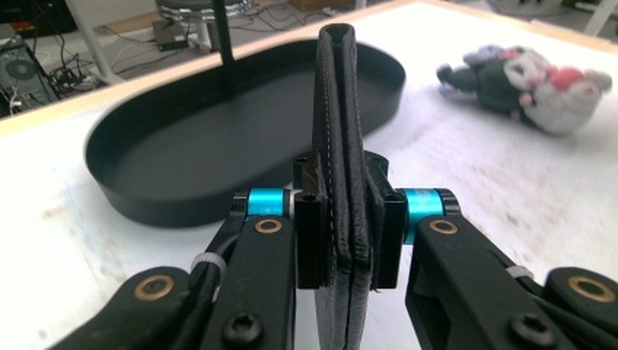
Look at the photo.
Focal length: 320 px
range to pixel 226,162: 258 millimeters
nearer item, pixel 372,312 vs the black leather wallet located at 338,131: the black leather wallet located at 338,131
dist pixel 372,312 to the black leather wallet located at 338,131: 122 millimeters
